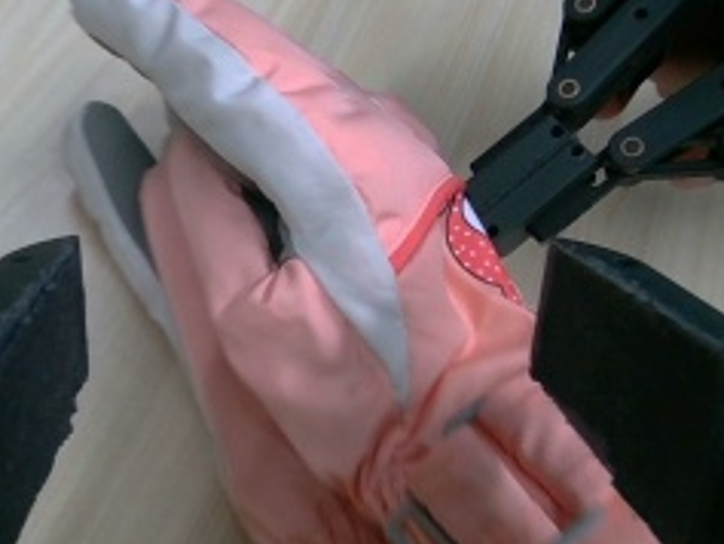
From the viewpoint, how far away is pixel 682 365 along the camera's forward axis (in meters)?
0.078

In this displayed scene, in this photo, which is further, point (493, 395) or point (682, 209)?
point (682, 209)

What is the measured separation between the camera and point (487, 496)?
13.2cm

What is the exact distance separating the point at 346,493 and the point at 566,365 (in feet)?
0.231

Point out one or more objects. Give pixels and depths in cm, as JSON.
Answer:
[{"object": "glove", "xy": [325, 331], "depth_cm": 13.7}]

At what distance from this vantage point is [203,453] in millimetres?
188

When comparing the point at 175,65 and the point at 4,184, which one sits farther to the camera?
the point at 4,184

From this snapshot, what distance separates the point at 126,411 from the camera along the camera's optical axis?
0.608 feet

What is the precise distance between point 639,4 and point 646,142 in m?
0.033

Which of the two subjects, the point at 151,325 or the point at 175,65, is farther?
the point at 151,325

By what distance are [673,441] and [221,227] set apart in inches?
3.92

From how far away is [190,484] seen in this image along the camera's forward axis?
183 millimetres

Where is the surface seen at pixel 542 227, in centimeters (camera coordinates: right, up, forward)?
(4.5, 1.2, 17.8)

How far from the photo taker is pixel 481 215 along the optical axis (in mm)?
170

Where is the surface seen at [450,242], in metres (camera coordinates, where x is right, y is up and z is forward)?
(0.018, 0.006, 0.146)

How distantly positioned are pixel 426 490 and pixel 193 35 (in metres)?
0.108

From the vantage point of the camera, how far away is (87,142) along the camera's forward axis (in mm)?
197

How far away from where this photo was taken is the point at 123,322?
196mm
